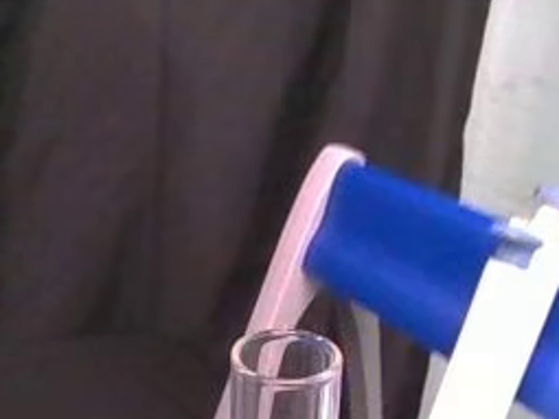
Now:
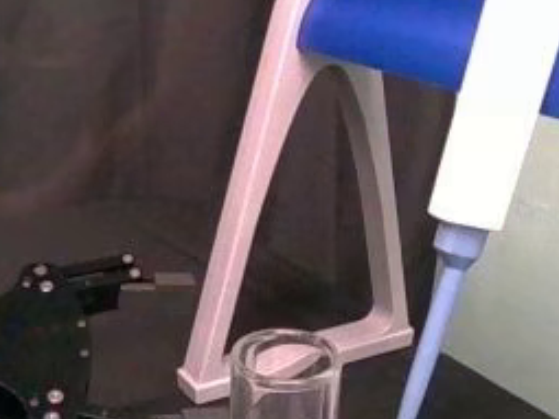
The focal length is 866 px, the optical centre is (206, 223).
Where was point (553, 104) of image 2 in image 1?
[526, 393]
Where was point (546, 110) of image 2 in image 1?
[520, 398]
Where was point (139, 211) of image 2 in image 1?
[137, 351]
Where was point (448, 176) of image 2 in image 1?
out of view
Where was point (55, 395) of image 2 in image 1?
out of view
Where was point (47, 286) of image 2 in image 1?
out of view
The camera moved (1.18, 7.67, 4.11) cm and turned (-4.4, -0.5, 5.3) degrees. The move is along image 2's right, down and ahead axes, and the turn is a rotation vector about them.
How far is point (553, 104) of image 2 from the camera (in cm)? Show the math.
In image 1: (526, 393)
Lens distortion: small
With the camera's turn undone = (526, 393) rotated by (4.4, 0.5, -5.3) degrees = (542, 295)
Disparity in y = 295 − 104 = 191 px
Pixels from centre = 295 − 223 = 72 px
Depth = (focal length × move down − pixels from centre × move ahead) / disparity = (866 × 7.67 − 72 × 4.11) / 191 = (6642.22 − 295.92) / 191 = 6346.3 / 191 = 33.2 cm
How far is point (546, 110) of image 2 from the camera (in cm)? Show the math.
In image 1: (520, 398)
Lens distortion: small
With the camera's turn undone = (520, 398) rotated by (4.4, 0.5, -5.3) degrees = (537, 301)
Disparity in y = 301 − 110 = 191 px
Pixels from centre = 301 − 223 = 78 px
Depth = (focal length × move down − pixels from centre × move ahead) / disparity = (866 × 7.67 − 78 × 4.11) / 191 = (6642.22 − 320.58) / 191 = 6321.64 / 191 = 33.1 cm
